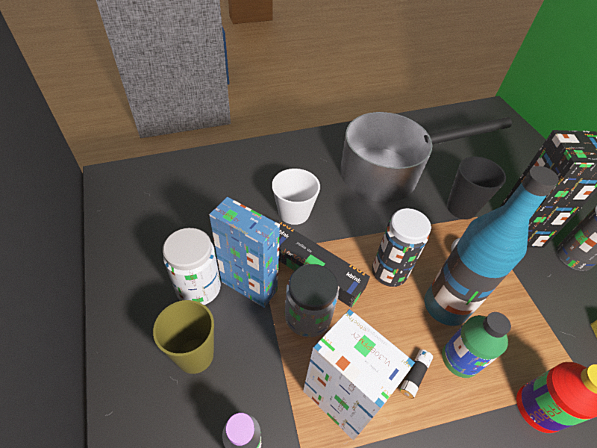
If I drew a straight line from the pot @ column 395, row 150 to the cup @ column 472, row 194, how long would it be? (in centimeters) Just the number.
22.6
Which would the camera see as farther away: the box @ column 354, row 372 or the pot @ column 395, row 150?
pot
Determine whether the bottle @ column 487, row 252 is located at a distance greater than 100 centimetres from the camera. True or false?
false
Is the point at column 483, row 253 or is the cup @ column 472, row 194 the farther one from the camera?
cup @ column 472, row 194
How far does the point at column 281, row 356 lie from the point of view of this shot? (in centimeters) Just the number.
59.6
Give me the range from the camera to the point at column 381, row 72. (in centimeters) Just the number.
240.5
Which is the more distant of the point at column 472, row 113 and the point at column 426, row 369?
point at column 472, row 113
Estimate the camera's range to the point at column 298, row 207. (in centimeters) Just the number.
70.3
